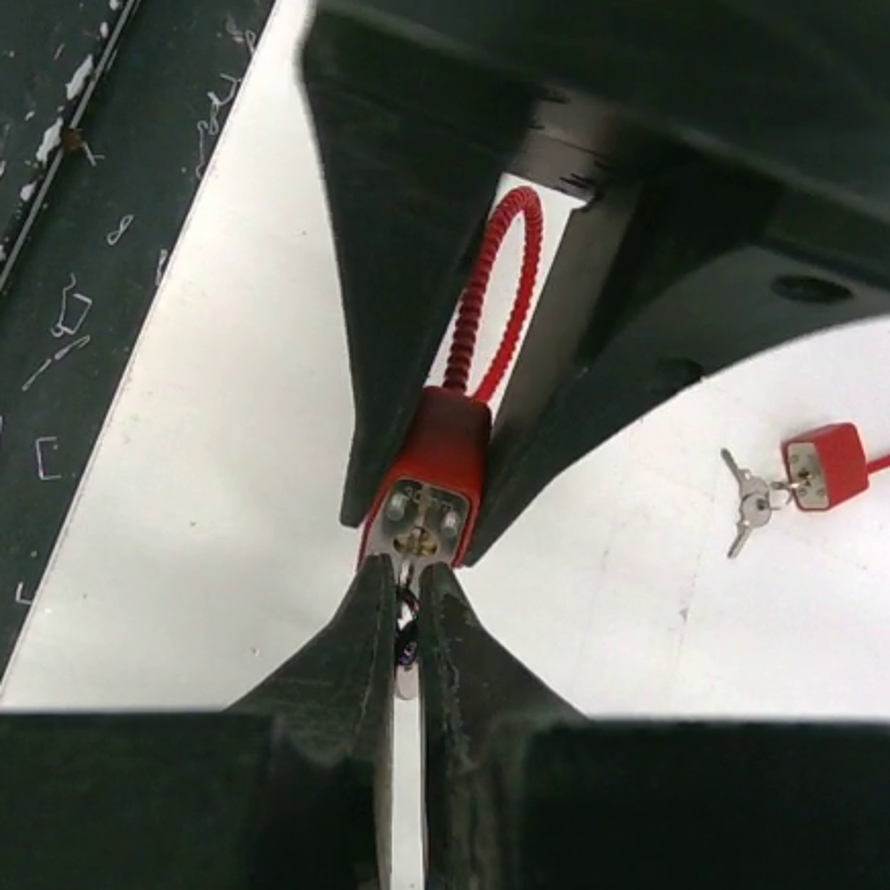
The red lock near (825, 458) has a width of 3.5 centimeters.
